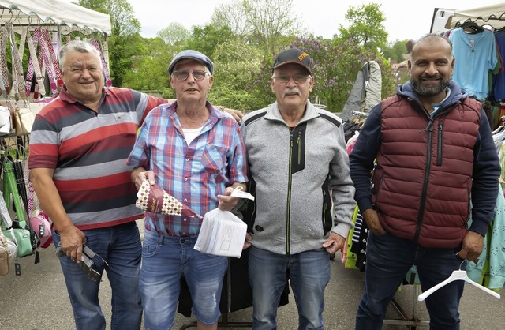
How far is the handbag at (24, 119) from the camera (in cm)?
350.6
